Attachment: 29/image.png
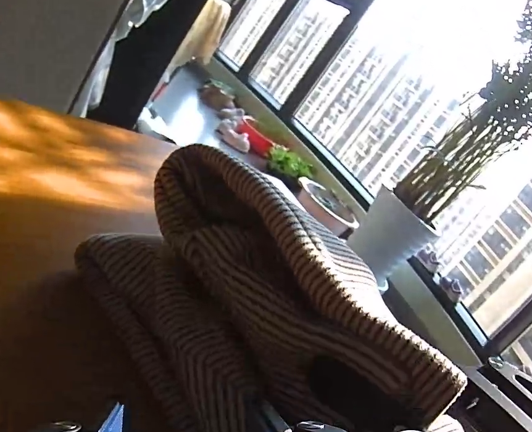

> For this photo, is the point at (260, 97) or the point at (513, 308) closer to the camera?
Of the point at (513, 308) and the point at (260, 97), the one nearer the lens is the point at (513, 308).
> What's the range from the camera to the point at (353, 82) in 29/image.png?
From where the picture was taken, the point at (353, 82) in 29/image.png is about 276 cm away.
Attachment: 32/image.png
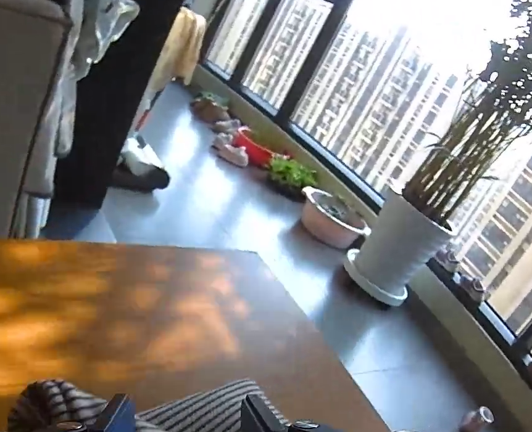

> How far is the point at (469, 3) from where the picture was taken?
The point at (469, 3) is at a depth of 203 cm.
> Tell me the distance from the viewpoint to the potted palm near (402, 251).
The distance between the lens and the potted palm near (402, 251) is 174 cm.
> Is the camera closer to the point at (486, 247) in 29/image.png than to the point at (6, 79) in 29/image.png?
No
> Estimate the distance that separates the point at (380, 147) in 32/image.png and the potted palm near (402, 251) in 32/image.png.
The Euclidean distance from the point at (380, 147) in 32/image.png to the potted palm near (402, 251) in 32/image.png measures 86 cm.
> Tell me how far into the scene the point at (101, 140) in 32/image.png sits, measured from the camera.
The camera sees the point at (101, 140) in 32/image.png at a depth of 124 cm.
